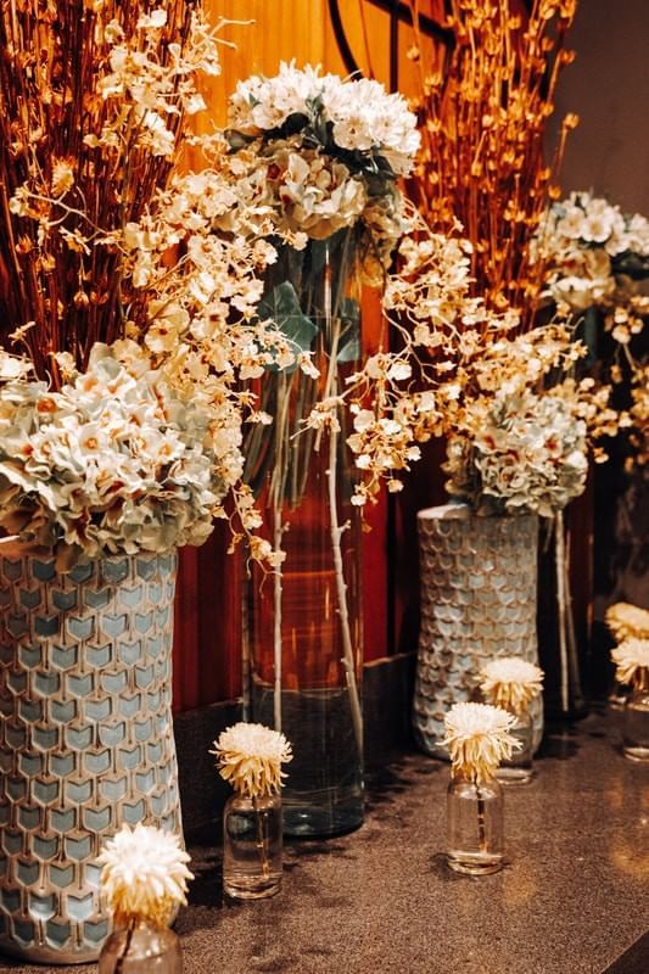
Input: how wide the small clear glass bottle seen at 252,846 is (cm)?
Output: approximately 5cm
Input: How far off is the tall glass cylinder vase seen at 311,548 from whoever took this picture (cm)?
Output: approximately 173cm
Input: Please compute the straight-line distance between the tall glass cylinder vase seen at 311,548 and the tall flower arrangement seen at 308,292. Answer in cm.
Output: approximately 25cm
Input: What width must the gripper clear to close on the tall glass cylinder vase seen at 311,548 (cm)?
Output: approximately 11cm
Input: Width across the patterned ceramic vase seen at 471,609, please. Answer in cm.
Output: approximately 13cm
Input: Tell me how long the tall glass cylinder vase seen at 311,548 is, end to end. Answer in cm.
Output: approximately 59cm
Input: which is larger the patterned ceramic vase seen at 471,609 or the tall flower arrangement seen at 308,292
Output: the tall flower arrangement
